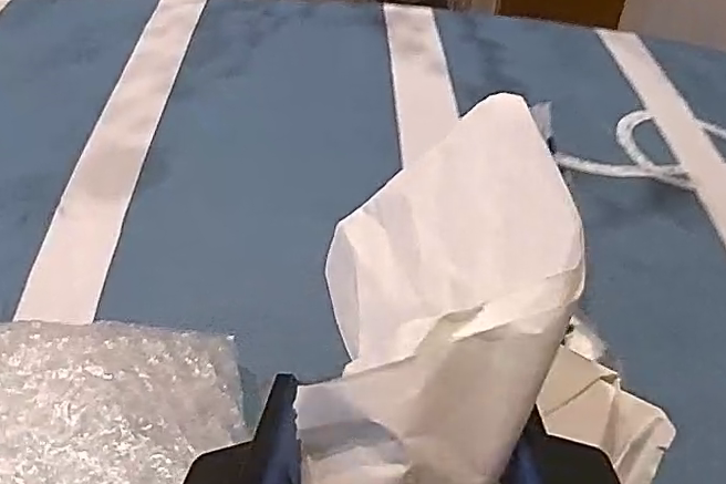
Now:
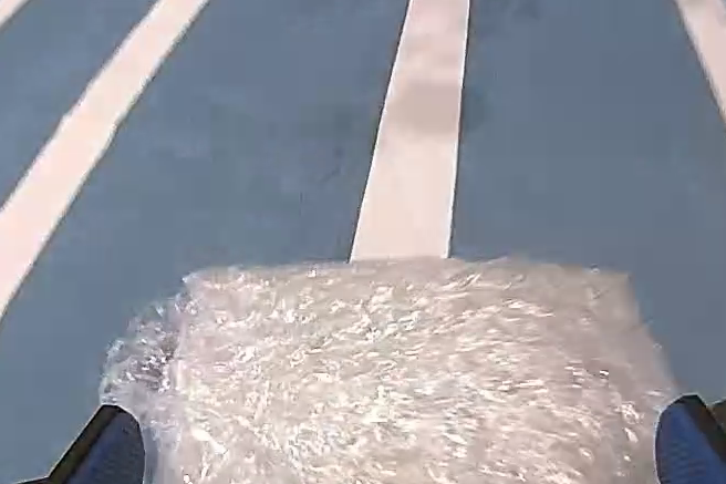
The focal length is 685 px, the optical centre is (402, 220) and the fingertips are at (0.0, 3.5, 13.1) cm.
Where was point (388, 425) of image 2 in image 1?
out of view
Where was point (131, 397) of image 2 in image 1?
out of view
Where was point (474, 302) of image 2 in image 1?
[55, 364]
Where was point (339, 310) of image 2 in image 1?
out of view
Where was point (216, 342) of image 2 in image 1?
out of view
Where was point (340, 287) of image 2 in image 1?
out of view
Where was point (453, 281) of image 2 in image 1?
[43, 344]
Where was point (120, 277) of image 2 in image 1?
out of view
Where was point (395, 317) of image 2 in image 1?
out of view
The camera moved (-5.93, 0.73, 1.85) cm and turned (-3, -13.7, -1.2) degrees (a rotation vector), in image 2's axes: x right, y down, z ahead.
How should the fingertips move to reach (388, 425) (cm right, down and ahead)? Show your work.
Same point in image 1: out of view, so can't triangulate
Depth by eye ≈ 12.0 cm
Right of the camera = (x − centre x) × depth ÷ focal length = (388 − 402) × 12.0 ÷ 685 = -0.2 cm
Down from the camera = (y − centre y) × depth ÷ focal length = (425 − 220) × 12.0 ÷ 685 = 3.6 cm
Offset = (right, down, depth) − fingertips = (-0.2, 3.6, 12.0) − (0.0, 3.5, 13.1) = (-0.2, 0.1, -1.1) cm
Between the fingers? yes
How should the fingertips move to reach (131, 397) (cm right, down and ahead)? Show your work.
Same point in image 1: out of view, so can't triangulate
Depth by eye ≈ 13.6 cm
Right of the camera ≈ -5.9 cm
Down from the camera ≈ 3.8 cm
Offset = (right, down, depth) − fingertips = (-5.9, 3.8, 13.6) − (0.0, 3.5, 13.1) = (-5.9, 0.3, 0.5) cm
Between the fingers? no
